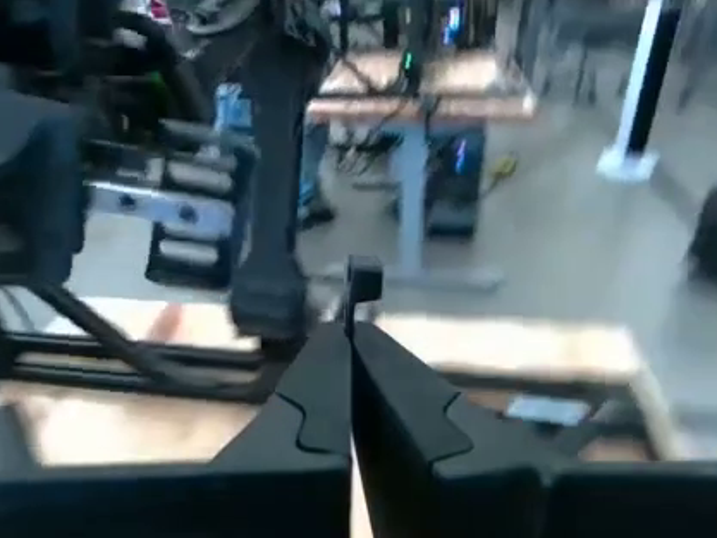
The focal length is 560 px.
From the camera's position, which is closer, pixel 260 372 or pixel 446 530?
pixel 446 530

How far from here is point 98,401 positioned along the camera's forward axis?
0.623 m

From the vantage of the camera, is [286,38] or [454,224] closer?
[286,38]

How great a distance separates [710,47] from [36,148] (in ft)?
16.861

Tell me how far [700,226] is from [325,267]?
1.478 meters

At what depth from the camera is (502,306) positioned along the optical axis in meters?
2.192

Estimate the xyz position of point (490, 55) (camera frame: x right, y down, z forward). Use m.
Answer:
(0.593, -0.967, 2.557)

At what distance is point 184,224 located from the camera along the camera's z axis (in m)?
0.186

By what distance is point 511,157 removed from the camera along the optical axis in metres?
3.484

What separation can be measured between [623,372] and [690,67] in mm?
4574

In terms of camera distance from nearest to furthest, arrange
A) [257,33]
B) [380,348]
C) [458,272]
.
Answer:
1. [380,348]
2. [257,33]
3. [458,272]

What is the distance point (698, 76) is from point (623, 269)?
2.827 m

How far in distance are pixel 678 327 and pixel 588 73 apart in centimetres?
302.7

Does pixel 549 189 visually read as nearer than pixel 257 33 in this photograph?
No

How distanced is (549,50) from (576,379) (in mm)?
4205

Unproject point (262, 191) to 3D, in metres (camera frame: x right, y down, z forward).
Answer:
(-0.090, -0.072, 0.509)

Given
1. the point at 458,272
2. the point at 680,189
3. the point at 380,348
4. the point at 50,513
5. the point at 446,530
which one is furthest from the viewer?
the point at 680,189

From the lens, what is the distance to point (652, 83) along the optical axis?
3.152m

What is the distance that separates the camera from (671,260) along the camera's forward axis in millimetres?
2469

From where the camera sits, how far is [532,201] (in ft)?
9.738

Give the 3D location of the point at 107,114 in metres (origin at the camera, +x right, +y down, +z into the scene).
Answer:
(-0.086, -0.053, 0.181)

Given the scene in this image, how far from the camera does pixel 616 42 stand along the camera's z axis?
4183 millimetres

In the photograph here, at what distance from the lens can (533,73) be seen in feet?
14.421
